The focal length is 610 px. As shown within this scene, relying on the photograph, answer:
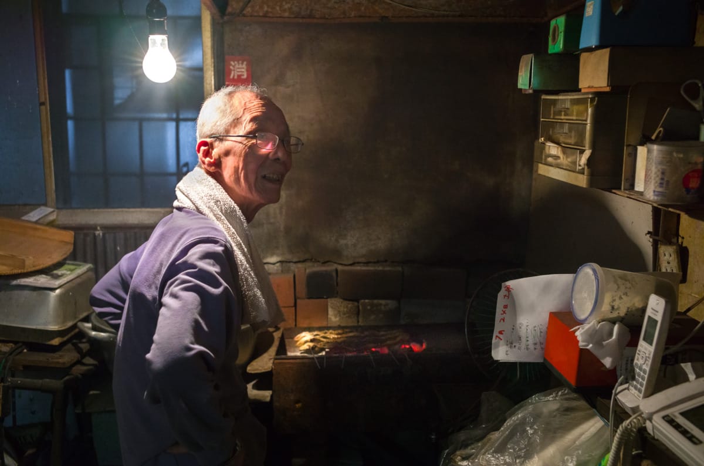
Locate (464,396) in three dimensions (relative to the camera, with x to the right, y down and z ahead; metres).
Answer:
(0.62, 0.90, 3.33)

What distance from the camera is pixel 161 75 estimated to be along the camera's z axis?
3637 millimetres

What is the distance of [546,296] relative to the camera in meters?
2.26

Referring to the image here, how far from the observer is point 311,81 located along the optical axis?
4.10m

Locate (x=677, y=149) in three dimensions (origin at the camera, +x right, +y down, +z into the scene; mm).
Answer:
(1015, -260, 1892)

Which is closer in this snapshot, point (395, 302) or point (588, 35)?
point (588, 35)

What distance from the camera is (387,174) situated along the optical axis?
166 inches

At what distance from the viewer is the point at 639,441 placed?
5.45 ft

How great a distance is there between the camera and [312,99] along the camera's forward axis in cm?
411

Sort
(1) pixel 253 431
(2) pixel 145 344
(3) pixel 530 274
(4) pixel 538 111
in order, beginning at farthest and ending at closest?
(4) pixel 538 111
(3) pixel 530 274
(1) pixel 253 431
(2) pixel 145 344

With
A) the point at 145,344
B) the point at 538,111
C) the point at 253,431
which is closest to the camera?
the point at 145,344

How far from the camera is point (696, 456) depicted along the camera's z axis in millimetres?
1379

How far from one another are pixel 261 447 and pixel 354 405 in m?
1.41

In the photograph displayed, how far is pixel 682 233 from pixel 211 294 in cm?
187

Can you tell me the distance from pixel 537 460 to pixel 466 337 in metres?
1.40

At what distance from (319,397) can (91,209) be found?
2210 millimetres

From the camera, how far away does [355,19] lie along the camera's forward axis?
4.00 metres

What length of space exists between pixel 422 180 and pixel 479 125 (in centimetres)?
53

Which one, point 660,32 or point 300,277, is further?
point 300,277

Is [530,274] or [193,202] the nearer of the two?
[193,202]

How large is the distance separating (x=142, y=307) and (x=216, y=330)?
283 millimetres

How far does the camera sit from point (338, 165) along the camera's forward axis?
4.20 meters

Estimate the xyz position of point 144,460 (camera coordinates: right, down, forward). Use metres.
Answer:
(-0.60, 0.66, 1.77)
